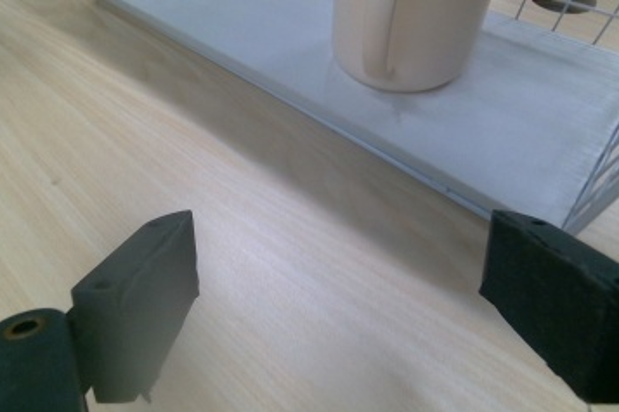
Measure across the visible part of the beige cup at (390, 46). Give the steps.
Real span ≈ 7.7 cm
Opposite edges: (333, 46), (472, 46)
Span in the image = 472 − 333 = 139 px
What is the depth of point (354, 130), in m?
0.21
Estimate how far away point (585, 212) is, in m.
0.15
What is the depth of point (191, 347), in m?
0.16
